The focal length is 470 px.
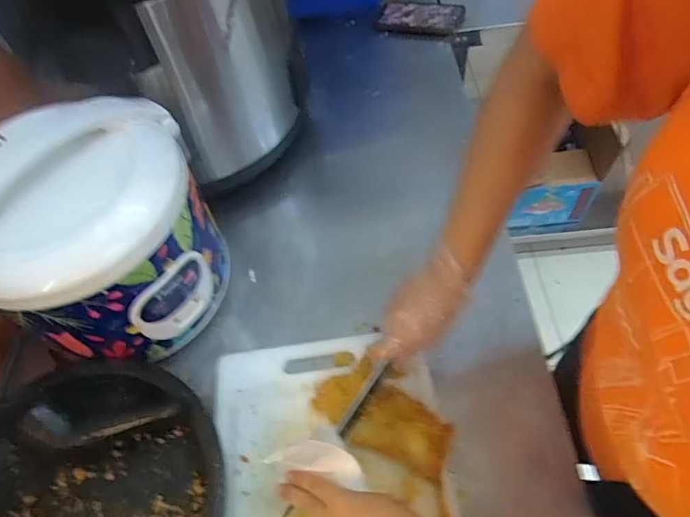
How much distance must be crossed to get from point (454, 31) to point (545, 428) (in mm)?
713

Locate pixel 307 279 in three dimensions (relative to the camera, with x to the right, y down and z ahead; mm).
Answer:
(-51, 29, 629)

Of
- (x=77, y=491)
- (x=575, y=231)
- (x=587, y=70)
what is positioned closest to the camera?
(x=587, y=70)

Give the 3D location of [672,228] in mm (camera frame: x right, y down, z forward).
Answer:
(157, -14, 232)

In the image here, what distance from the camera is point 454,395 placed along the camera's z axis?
52.3 cm

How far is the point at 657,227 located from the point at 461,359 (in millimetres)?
332

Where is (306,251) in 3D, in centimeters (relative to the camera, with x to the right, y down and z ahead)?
(-5.4, -0.9, 65.0)

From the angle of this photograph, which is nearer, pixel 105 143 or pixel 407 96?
pixel 105 143

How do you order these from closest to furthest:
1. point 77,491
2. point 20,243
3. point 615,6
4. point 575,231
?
point 615,6
point 20,243
point 77,491
point 575,231

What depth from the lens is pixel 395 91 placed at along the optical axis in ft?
2.68

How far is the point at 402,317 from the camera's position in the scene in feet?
1.56

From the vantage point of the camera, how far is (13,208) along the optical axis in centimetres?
42.2

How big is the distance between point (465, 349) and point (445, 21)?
64.2cm

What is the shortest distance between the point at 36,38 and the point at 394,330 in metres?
0.45

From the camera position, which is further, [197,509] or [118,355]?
[118,355]

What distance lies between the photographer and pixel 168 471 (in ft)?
1.52

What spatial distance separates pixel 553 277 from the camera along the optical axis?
1.48 m

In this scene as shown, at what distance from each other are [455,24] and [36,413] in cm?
89.2

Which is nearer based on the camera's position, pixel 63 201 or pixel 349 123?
pixel 63 201

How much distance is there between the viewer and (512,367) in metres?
0.53

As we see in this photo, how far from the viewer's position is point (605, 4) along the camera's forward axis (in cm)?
27.7

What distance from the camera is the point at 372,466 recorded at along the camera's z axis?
473 millimetres

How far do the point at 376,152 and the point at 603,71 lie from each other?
46.5 centimetres
